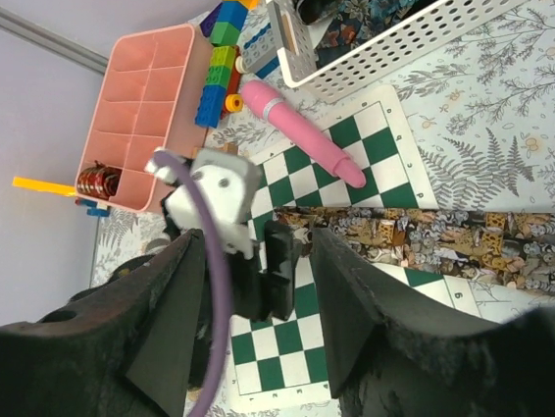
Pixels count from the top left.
Input: Along the direction of approach, how far does the white slotted plastic basket near (428, 25) lie ahead of the tips, in cm?
Output: Roughly 33 cm.
Input: Is the white slotted plastic basket near (428, 25) leftwards compared to the claw? Reply YES or NO.
Output: NO
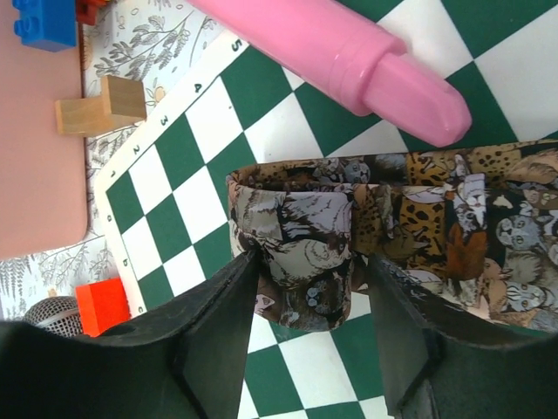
Input: Along the direction of approach, how far does the pink cylinder lie ahead of the tips, in cm?
Output: Roughly 5 cm.
Input: Is the pink cylinder leftwards compared to the claw? Reply YES or NO.
Output: NO
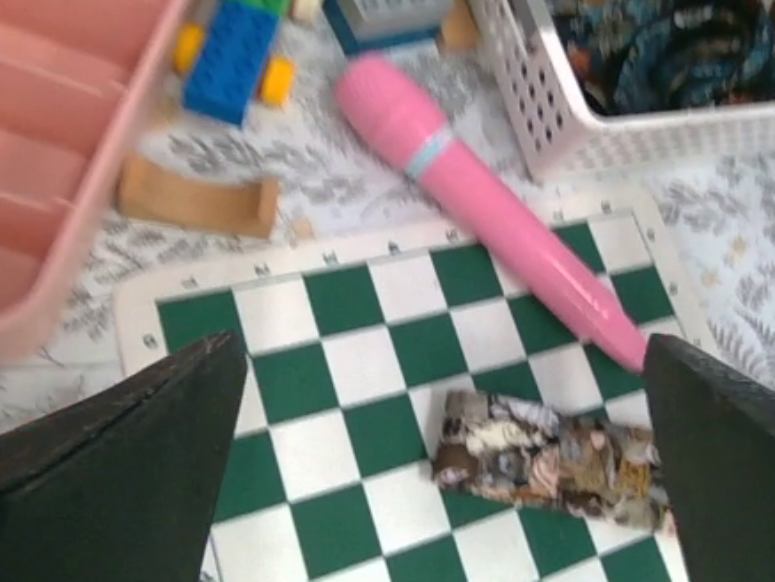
Input: Along the direction of approach, how far does the white basket near (529, 70) lie ahead of the tips, in cm?
Output: Roughly 29 cm.
Input: Is the white basket near (529, 70) leftwards compared to the claw? Reply YES or NO.
Output: NO
